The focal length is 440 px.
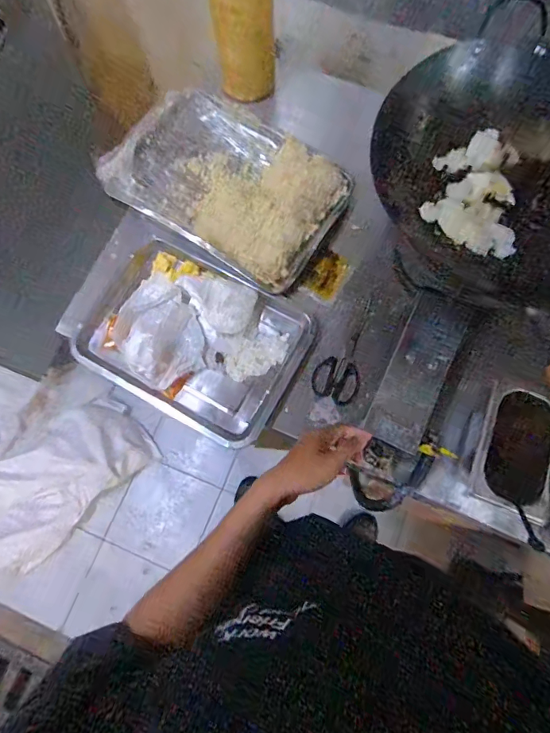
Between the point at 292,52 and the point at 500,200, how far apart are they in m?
0.71

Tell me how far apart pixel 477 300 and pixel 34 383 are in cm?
143.9

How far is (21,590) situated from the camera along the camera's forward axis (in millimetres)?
1478

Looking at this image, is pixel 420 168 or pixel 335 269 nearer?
pixel 420 168

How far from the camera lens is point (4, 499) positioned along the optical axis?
1354 millimetres

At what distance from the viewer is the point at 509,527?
648 mm

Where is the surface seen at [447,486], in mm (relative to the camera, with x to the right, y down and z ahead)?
(262, 182, 673)

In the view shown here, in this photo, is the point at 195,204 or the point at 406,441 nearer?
the point at 406,441

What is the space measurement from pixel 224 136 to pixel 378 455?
2.150 ft

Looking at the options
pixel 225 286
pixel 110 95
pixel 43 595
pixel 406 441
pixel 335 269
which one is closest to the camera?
pixel 406 441

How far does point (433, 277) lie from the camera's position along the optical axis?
25.76 inches

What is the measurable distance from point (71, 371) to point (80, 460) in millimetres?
299

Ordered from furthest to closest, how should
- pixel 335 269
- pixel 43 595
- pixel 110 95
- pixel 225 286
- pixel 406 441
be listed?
pixel 43 595 → pixel 110 95 → pixel 335 269 → pixel 225 286 → pixel 406 441

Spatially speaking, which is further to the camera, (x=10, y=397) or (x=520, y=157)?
(x=10, y=397)

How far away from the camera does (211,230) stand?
775mm

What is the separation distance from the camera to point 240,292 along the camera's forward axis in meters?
0.71

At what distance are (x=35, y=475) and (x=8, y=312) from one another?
0.52 meters

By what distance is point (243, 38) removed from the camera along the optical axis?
2.508 ft

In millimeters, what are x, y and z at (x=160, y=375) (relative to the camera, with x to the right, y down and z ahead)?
(-184, 15, 714)

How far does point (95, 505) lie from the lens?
157.0cm

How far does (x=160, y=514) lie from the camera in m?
1.59

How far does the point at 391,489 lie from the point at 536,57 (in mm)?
638

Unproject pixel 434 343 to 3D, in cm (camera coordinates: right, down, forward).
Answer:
(23.6, -3.5, 65.5)
